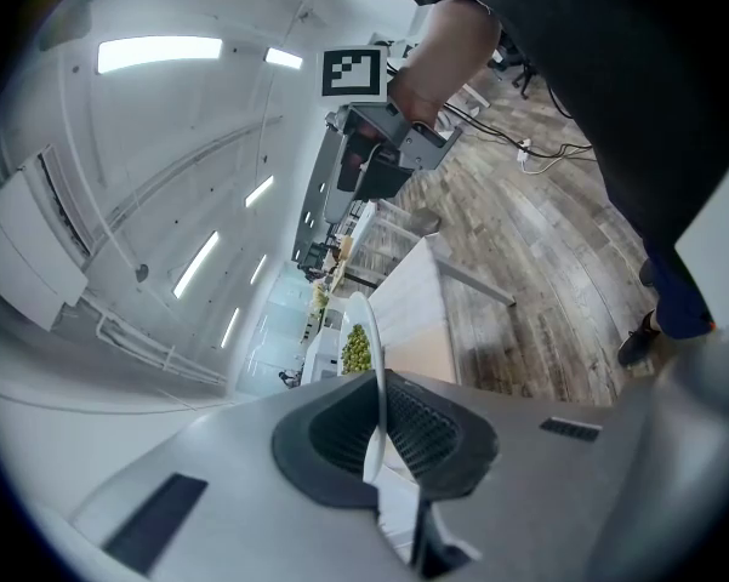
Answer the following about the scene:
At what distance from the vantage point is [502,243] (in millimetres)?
1068

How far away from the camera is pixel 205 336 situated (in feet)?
13.909

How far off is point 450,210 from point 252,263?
5673mm

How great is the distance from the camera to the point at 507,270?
0.990 m

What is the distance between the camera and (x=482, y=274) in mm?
1183

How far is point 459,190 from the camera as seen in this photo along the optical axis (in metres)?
1.682

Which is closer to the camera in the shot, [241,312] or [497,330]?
[497,330]

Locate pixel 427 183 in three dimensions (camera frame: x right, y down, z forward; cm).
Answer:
(94.9, -163.4, 243.4)

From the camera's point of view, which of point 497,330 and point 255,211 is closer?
point 497,330

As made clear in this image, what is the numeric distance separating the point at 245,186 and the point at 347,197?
5185mm

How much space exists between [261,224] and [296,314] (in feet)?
9.918

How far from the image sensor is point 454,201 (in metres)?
1.714

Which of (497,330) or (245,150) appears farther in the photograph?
(245,150)

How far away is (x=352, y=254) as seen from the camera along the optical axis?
2.151 metres

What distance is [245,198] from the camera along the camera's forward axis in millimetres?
3021

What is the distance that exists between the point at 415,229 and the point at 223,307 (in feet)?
18.262

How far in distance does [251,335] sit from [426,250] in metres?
5.777

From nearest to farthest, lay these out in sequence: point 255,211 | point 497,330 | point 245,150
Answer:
point 497,330 < point 245,150 < point 255,211

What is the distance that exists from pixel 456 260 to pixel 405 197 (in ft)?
7.283

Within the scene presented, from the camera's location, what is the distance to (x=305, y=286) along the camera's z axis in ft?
19.056

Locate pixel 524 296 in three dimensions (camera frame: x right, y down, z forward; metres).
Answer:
(0.919, 0.039, 0.844)

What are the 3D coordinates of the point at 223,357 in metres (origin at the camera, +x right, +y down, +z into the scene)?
(-4.051, 1.922, 4.434)

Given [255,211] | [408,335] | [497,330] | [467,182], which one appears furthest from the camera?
[255,211]
